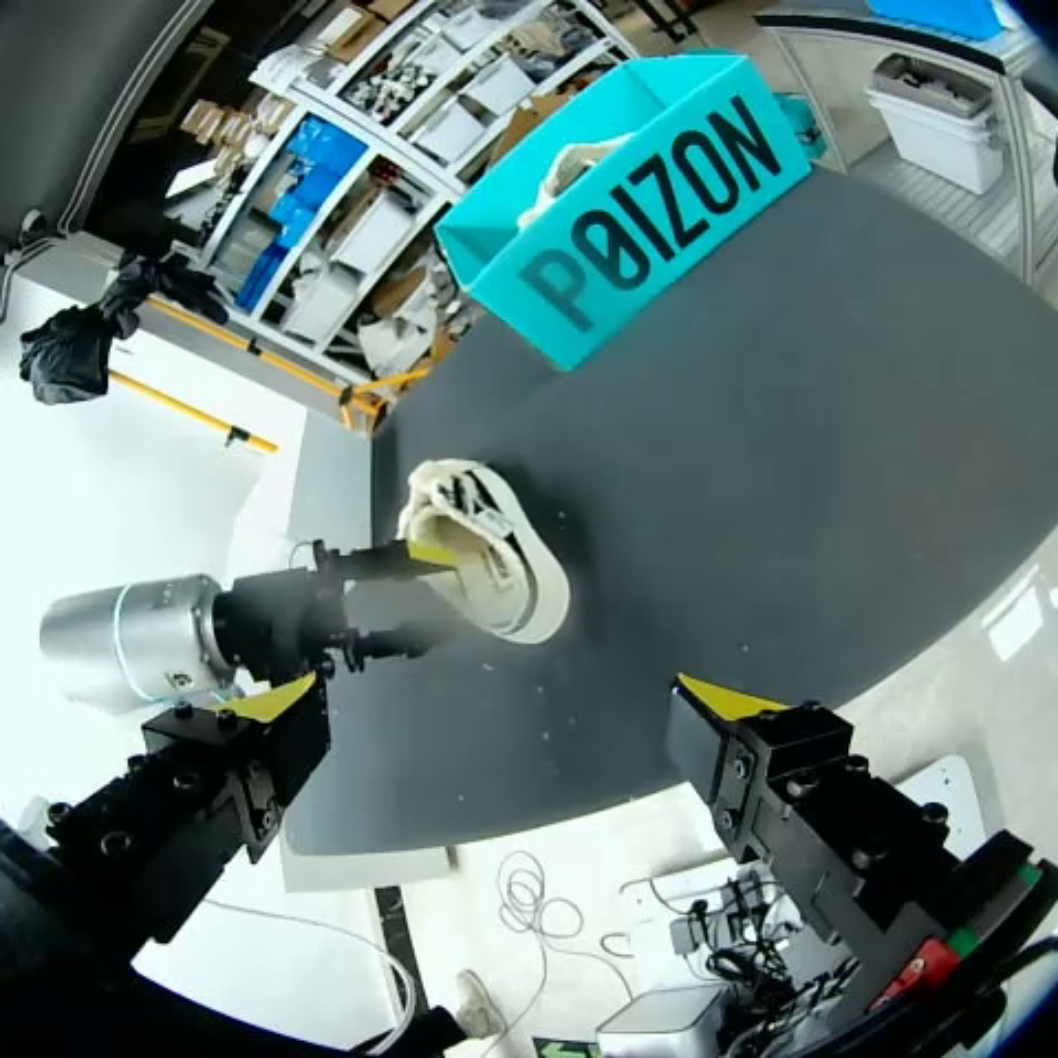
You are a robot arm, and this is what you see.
Which way along the image's horizontal axis does the shoe at column 505, row 583 need to go to meet the teal shoebox at column 710, row 153? Reply with left or right. Format: JSON
Answer:
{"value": "right"}
Image-space vertical direction needed to move the shoe at column 505, row 583 onto the teal shoebox at column 710, row 153: up or down? Format: JSON
Answer:
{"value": "up"}
Compared with 5 centimeters, is the shoe at column 505, row 583 wider? Format: JSON
Answer:
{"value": true}
